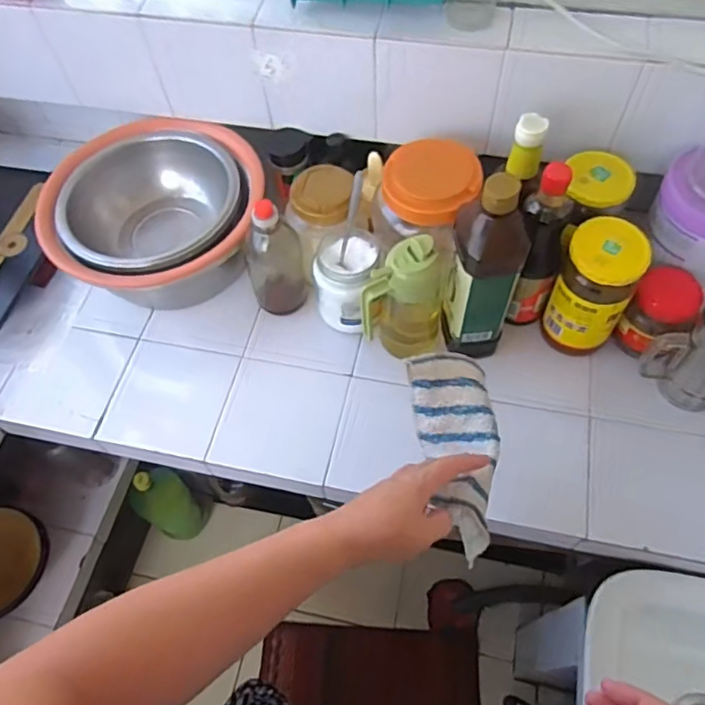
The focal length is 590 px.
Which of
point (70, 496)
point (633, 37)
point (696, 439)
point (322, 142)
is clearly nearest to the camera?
point (633, 37)

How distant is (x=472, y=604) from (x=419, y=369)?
35.09 inches

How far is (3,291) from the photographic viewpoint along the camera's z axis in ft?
2.697

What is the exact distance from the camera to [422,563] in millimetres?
1305

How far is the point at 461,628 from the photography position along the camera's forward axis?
4.119 feet

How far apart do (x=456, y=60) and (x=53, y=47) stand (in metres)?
0.535

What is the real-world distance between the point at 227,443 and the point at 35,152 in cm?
67.5

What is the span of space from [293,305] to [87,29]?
0.442 m

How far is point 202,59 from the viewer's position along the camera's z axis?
0.756 meters

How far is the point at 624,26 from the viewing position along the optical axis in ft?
2.152

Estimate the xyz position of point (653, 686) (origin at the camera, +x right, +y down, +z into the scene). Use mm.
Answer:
(512, 567, 999)

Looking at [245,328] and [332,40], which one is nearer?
[332,40]

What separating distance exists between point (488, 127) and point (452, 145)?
9.8 centimetres

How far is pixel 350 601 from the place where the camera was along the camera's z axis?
1270 millimetres

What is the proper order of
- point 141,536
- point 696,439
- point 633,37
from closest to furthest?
point 633,37
point 696,439
point 141,536

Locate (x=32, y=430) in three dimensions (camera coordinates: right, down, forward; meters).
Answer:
(-0.413, 0.101, 0.763)

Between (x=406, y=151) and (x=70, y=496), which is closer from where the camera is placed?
(x=406, y=151)

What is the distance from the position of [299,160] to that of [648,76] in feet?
1.438

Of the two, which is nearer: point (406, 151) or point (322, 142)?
point (406, 151)

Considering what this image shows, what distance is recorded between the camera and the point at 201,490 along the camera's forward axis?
135.4 centimetres

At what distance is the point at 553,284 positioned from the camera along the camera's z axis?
0.713m

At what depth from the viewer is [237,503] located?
1.344 metres

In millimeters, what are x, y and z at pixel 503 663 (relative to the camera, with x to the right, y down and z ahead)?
(312, 641, 1215)
